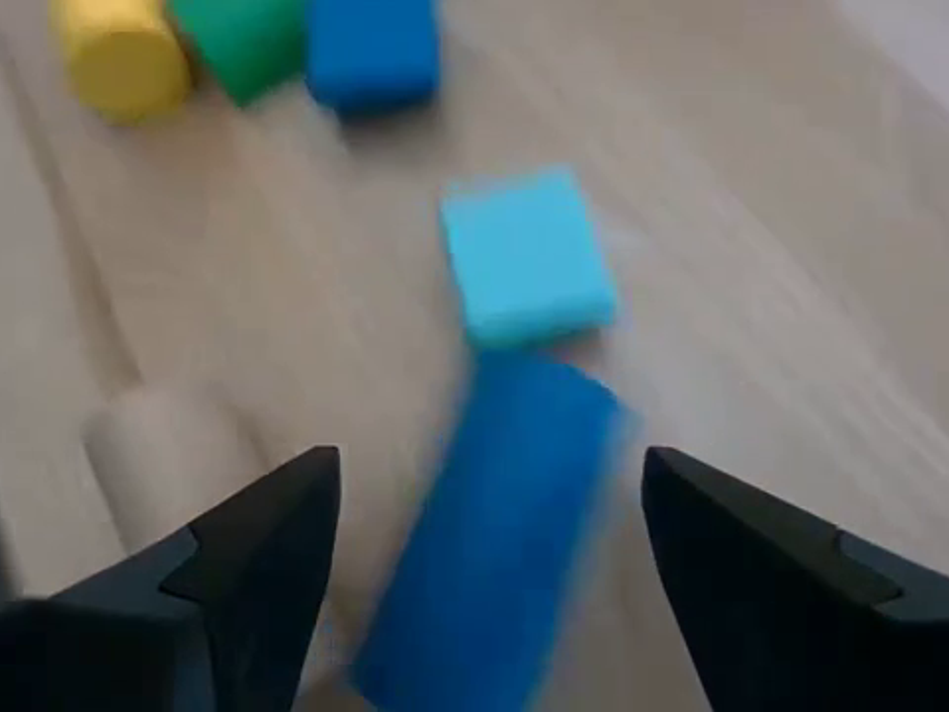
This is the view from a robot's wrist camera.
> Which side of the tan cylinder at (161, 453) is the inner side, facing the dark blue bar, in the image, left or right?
right
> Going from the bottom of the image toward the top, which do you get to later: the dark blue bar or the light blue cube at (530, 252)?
the light blue cube
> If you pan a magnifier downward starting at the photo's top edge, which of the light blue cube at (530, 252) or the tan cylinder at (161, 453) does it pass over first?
the light blue cube
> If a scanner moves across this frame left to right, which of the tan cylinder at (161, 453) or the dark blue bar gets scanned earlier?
the tan cylinder
